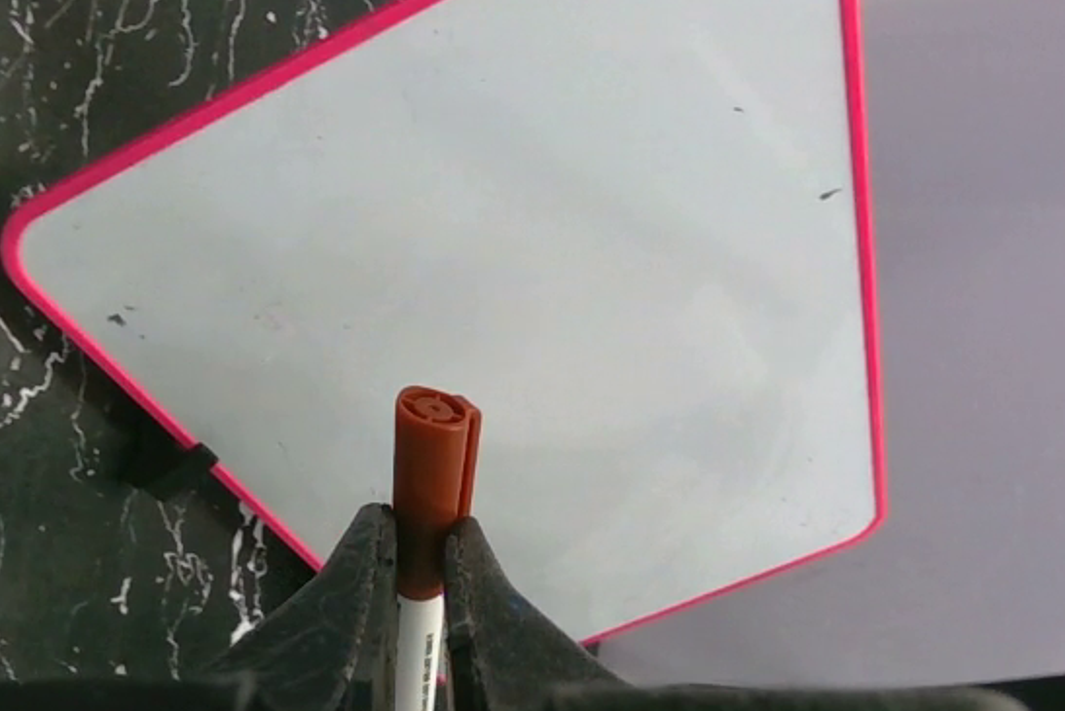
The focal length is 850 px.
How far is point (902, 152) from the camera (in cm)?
79.6
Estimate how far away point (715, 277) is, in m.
0.347
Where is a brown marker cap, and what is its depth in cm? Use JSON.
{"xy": [439, 419], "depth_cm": 12.9}
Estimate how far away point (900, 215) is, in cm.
79.2
